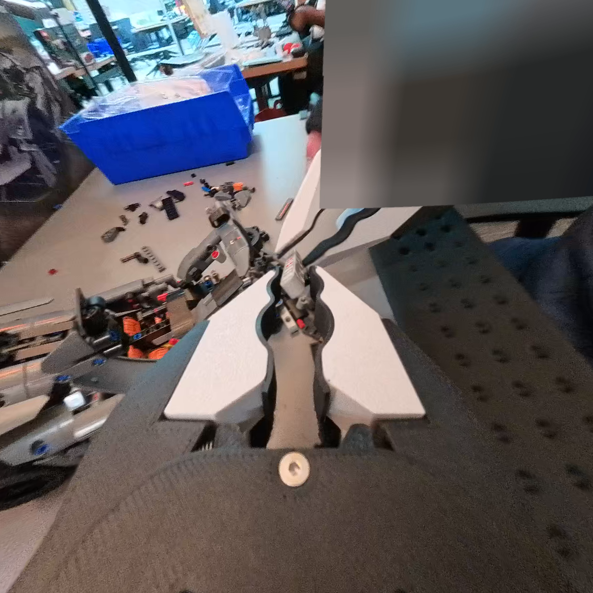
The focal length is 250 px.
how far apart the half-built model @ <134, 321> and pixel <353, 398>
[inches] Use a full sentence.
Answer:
Measured in 3D, the distance from the half-built model @ <134, 321> to pixel <353, 398> is 8.3 in.
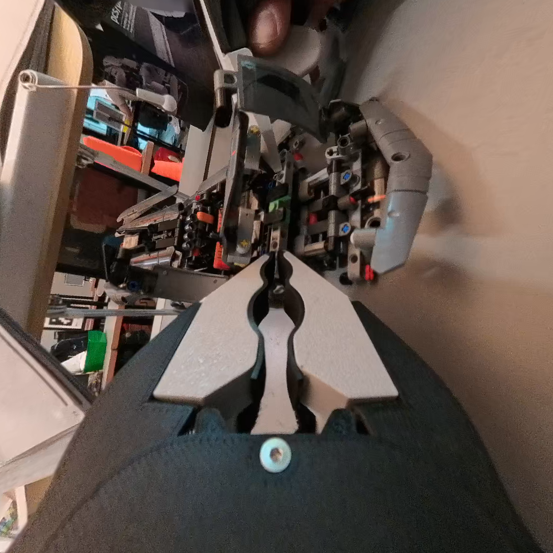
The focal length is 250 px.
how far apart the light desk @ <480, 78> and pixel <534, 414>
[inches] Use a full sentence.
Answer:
Measured in 3D, the distance from the light desk @ <480, 78> to pixel <534, 414> is 5.5 in.
